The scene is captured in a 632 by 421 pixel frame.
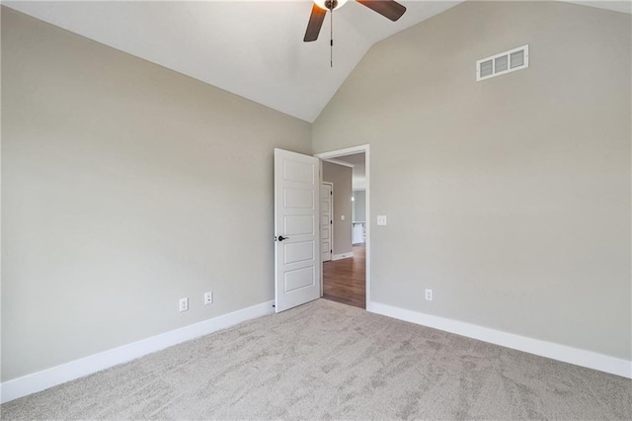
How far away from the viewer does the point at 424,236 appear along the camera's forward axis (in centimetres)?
304

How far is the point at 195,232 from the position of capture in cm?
279

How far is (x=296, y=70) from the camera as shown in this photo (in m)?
3.24

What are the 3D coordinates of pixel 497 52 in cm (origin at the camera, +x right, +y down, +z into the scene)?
(173, -150, 256)

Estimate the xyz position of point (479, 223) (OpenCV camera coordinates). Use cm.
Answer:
(163, 13, 269)

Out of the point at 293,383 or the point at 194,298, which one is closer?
the point at 293,383

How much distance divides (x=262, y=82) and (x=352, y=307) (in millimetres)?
3046

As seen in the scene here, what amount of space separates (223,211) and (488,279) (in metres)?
2.84

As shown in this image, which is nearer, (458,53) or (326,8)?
(326,8)

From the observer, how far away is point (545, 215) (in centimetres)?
234

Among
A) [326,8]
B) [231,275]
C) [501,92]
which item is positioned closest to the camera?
[326,8]

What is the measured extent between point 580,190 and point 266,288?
330 cm

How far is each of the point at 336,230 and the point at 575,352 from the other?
17.8 ft

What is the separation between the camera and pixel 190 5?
222 cm

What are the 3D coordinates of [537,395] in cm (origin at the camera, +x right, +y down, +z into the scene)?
(152, 127, 184)

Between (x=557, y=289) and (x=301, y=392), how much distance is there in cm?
229

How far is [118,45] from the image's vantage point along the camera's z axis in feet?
7.40

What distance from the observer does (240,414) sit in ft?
5.56

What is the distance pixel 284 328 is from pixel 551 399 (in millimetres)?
2243

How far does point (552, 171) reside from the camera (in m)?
2.31

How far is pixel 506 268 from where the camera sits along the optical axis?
2539 mm

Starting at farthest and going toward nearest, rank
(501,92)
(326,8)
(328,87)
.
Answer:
(328,87), (501,92), (326,8)

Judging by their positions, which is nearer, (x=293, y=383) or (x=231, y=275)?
(x=293, y=383)
